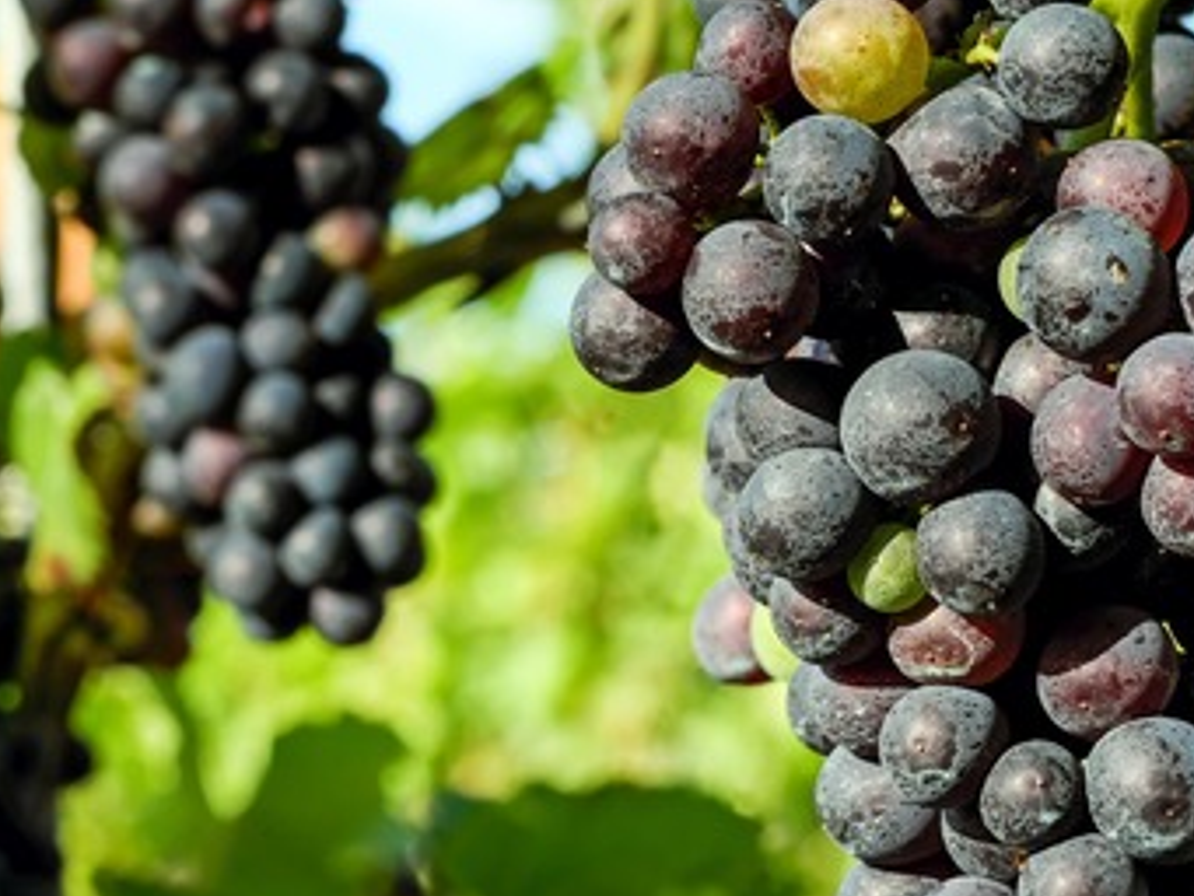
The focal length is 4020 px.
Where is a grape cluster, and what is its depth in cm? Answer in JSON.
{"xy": [1003, 530], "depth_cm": 48.9}
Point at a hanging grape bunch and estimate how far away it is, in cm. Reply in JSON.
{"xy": [253, 239], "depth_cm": 71.7}
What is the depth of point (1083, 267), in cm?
48.4
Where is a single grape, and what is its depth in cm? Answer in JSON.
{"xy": [919, 425], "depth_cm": 48.6}
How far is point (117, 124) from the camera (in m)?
0.72
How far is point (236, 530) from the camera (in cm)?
72.3
